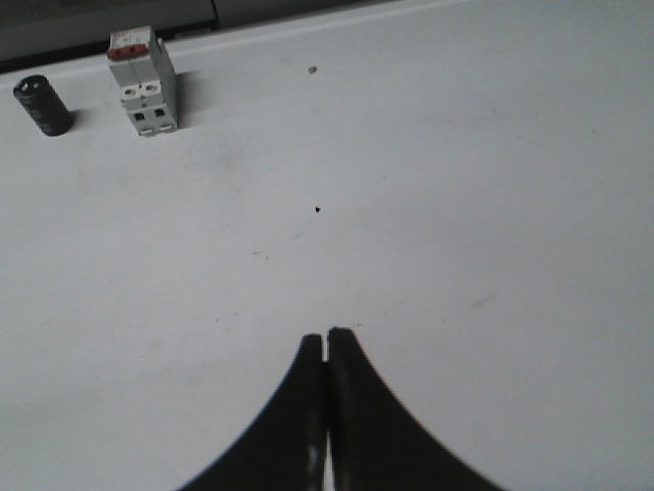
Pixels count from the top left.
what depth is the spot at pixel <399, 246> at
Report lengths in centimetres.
36.2 centimetres, roughly.
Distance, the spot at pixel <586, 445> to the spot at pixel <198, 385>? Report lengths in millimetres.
~227 millimetres
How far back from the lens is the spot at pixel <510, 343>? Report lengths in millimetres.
About 314 millimetres.
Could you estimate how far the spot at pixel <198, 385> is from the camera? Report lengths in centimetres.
Roughly 31.8 centimetres from the viewpoint.
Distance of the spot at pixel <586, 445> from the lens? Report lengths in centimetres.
Around 27.7 centimetres.
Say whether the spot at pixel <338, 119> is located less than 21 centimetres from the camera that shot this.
No
